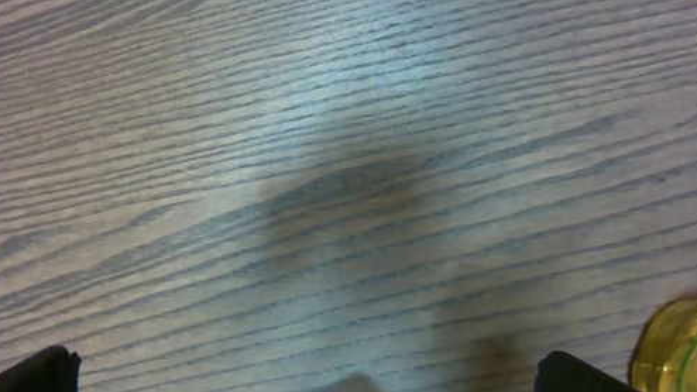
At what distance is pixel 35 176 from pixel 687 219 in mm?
280

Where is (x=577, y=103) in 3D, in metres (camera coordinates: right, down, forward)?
(0.089, -0.036, 0.185)

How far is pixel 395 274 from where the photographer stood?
198 millimetres

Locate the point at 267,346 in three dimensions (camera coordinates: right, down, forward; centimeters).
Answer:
(-3.7, 6.9, 20.6)

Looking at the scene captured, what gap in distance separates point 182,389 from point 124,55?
0.513ft

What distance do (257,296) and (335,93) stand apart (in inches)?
3.76

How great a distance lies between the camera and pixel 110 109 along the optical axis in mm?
197

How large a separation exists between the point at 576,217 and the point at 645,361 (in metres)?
0.065

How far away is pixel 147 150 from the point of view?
198mm

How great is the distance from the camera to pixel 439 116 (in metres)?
0.189

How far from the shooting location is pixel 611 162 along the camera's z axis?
0.187 meters

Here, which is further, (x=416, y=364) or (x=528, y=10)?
(x=416, y=364)

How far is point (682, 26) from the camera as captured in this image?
0.179 metres

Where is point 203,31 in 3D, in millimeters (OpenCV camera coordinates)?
(-61, -69, 190)

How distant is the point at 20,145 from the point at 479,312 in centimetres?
22.0

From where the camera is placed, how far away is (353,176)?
194mm

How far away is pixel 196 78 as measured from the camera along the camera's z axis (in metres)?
0.193

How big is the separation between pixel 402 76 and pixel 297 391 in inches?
5.80

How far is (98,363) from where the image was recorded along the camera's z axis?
0.213 meters
